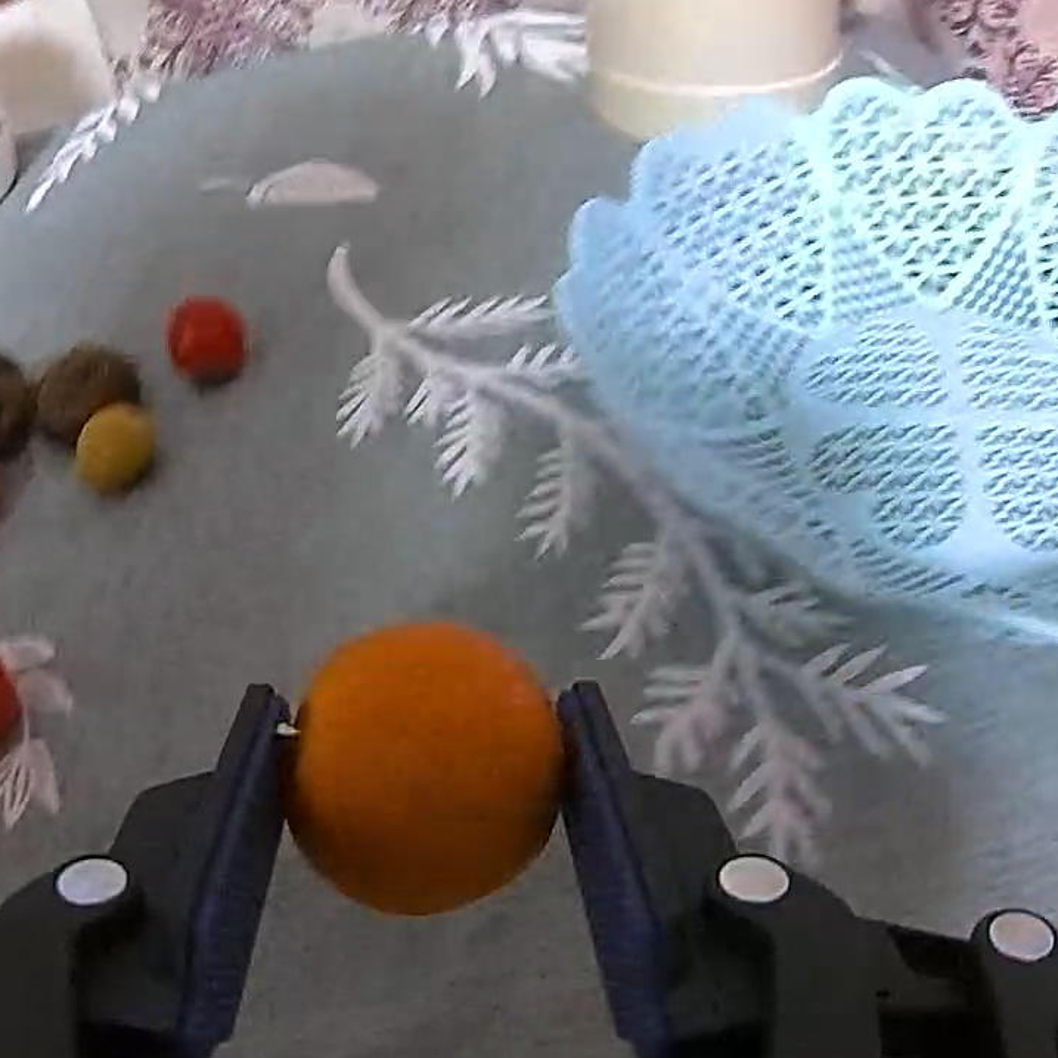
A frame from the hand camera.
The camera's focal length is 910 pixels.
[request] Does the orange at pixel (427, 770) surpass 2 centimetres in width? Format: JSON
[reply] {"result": true}
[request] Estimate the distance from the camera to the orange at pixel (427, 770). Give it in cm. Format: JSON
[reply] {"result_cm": 9.4}
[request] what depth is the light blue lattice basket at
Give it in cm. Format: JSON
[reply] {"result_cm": 23.1}
